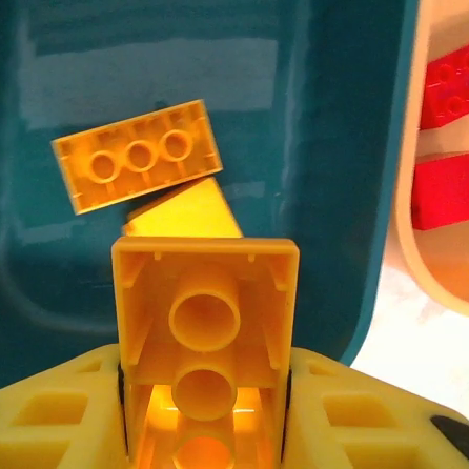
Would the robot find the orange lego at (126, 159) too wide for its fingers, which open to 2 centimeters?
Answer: yep
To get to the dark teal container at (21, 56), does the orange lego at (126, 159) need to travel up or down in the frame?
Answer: up
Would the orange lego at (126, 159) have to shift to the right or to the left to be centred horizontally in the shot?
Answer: right
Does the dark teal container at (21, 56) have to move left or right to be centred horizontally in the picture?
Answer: right
